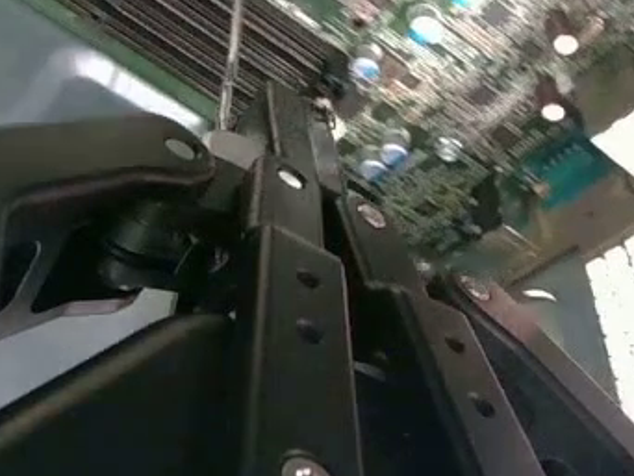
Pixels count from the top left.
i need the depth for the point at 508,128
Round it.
Approx. 23 centimeters
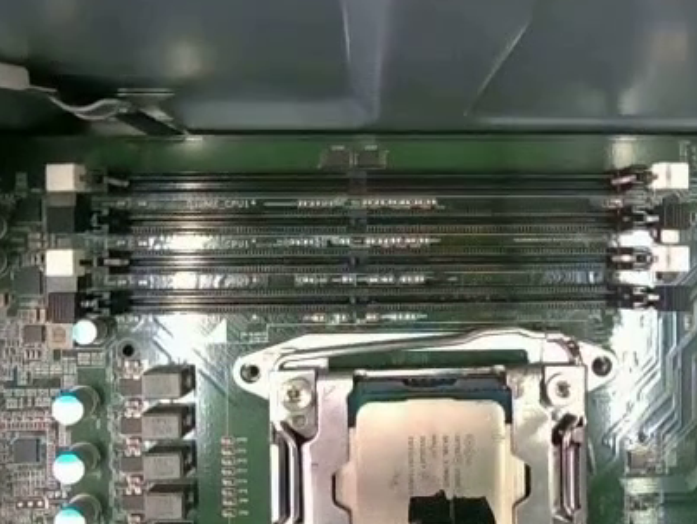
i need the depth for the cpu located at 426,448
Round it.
Approx. 18 centimeters
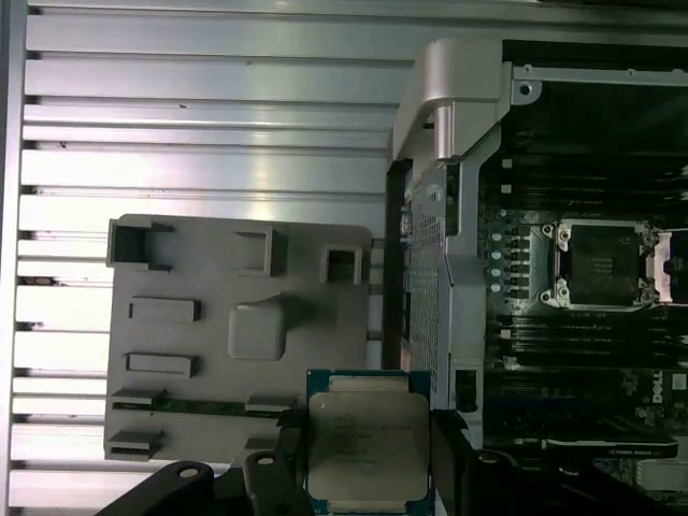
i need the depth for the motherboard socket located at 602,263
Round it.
Approx. 35 centimeters
